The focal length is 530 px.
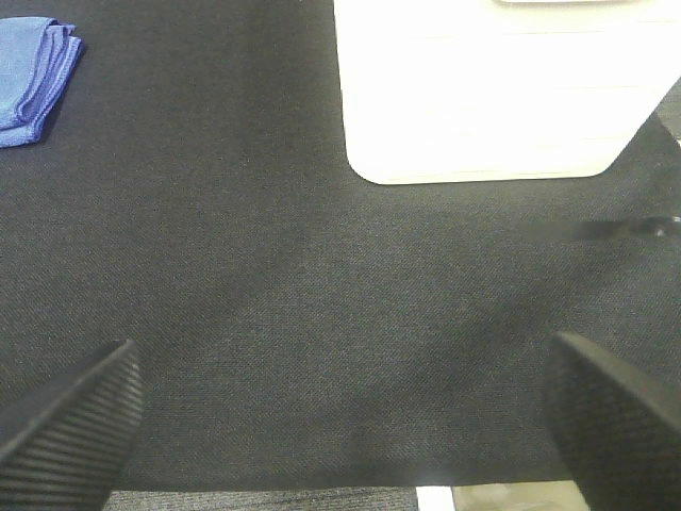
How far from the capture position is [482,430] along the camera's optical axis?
31.2 cm

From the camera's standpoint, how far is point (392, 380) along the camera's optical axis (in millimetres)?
328

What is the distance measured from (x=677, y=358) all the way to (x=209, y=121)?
1.257ft

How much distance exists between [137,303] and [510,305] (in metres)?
0.248

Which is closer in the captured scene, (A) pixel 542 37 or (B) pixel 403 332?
(A) pixel 542 37

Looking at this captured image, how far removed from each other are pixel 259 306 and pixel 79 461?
267 millimetres

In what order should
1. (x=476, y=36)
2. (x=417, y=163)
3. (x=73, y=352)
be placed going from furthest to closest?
(x=417, y=163) > (x=73, y=352) > (x=476, y=36)

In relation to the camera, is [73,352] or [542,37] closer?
[542,37]

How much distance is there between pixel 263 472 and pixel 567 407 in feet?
0.769

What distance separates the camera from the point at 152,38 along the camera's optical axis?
1.683 ft

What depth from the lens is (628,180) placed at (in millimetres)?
419

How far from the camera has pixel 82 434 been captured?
90mm

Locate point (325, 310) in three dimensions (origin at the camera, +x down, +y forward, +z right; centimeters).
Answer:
(4.9, 35.4, -1.0)

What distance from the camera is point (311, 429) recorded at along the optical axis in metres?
0.311

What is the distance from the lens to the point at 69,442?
8.6 centimetres

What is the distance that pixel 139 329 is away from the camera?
34.4 centimetres

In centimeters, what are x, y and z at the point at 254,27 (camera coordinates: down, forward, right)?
(-20.7, 52.7, -8.4)

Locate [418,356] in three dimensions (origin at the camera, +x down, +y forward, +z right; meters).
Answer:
(0.075, 0.337, 0.049)

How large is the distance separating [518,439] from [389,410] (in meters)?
0.075

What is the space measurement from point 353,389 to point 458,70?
7.87 inches

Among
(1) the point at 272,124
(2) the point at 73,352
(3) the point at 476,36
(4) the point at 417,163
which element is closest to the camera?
(3) the point at 476,36

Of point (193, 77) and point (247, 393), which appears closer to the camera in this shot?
point (247, 393)

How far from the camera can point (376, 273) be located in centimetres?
37.0
